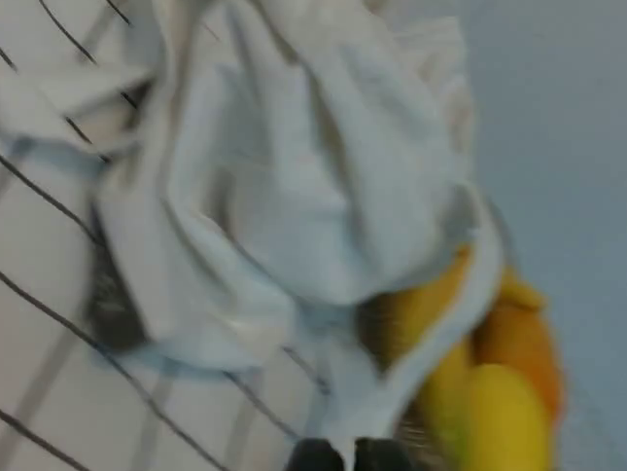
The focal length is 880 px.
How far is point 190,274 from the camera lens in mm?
331

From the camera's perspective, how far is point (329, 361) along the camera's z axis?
43.5 centimetres

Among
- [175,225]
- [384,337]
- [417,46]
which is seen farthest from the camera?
[417,46]

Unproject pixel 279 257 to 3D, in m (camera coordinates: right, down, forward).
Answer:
(-0.013, 0.009, 0.345)

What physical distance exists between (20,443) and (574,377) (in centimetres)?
66.5

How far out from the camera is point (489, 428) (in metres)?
0.48

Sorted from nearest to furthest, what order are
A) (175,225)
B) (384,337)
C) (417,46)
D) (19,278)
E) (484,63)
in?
(19,278), (175,225), (384,337), (417,46), (484,63)

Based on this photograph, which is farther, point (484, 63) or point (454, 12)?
point (484, 63)

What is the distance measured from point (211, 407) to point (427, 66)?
0.824ft

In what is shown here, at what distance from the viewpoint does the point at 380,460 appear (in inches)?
4.11

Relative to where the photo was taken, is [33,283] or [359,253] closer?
[33,283]

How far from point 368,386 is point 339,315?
0.04 metres

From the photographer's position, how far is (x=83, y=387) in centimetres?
29.1

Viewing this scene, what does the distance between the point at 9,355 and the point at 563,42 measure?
46.3cm

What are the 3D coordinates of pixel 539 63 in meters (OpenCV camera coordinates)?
(0.159, -0.121, 0.623)

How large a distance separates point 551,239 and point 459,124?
0.876 feet

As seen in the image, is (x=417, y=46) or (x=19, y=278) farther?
(x=417, y=46)

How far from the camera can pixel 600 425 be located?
0.88m

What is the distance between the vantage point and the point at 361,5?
334 mm

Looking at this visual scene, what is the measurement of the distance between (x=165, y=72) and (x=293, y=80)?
56 millimetres

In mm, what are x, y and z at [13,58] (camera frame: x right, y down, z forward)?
(-108, -63, 323)

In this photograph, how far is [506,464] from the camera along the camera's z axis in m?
0.48

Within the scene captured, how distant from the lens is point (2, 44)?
32.1cm
